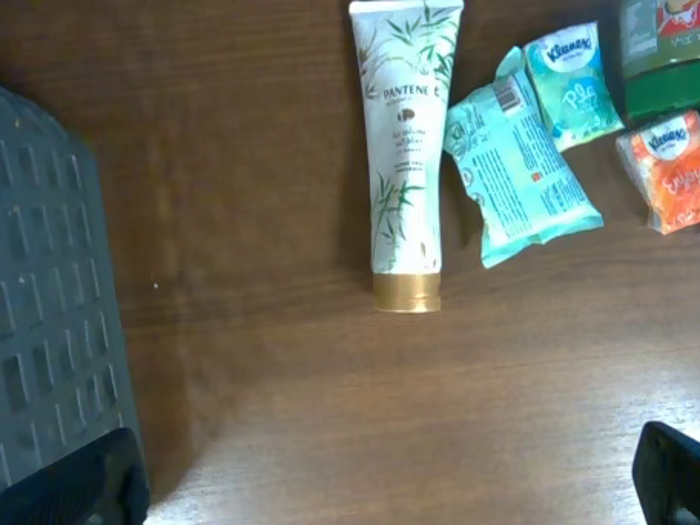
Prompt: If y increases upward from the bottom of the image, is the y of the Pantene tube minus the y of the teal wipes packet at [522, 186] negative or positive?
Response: positive

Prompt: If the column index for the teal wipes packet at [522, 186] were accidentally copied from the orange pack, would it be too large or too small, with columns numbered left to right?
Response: too large

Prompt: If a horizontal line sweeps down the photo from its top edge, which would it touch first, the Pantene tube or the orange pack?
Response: the Pantene tube

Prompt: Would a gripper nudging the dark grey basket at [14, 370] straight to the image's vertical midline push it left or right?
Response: right

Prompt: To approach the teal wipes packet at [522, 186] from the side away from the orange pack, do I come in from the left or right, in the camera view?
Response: left

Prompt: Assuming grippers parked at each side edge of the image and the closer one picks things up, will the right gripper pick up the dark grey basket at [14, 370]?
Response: no

